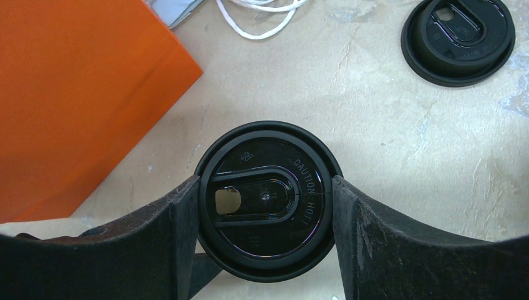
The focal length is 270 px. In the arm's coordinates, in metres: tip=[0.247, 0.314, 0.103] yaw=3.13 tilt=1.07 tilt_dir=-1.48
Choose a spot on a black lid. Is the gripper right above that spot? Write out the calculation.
Black lid: pixel (269, 162)
Spot straight below the gripper: (266, 182)
Error right in the picture ≈ 0.003 m
Error up in the picture ≈ 0.010 m
Picture right, in the arm's axes = (cos(yaw), sin(yaw)) = (cos(3.13), sin(3.13)) = (-1.000, 0.012)
Picture up, in the arm's axes = (-sin(yaw), cos(yaw)) = (-0.012, -1.000)
Move = error right × picture right + error up × picture up = 0.003 × (-1.000, 0.012) + 0.010 × (-0.012, -1.000) = (-0.003, -0.010) m
New position = tip + move = (0.247, 0.314) + (-0.003, -0.010) = (0.244, 0.304) m
Distance to move = √((-0.003)² + (-0.010)²) = 0.010 m
Lined up (within 0.02 m)? 0.010 < 0.02, so yes
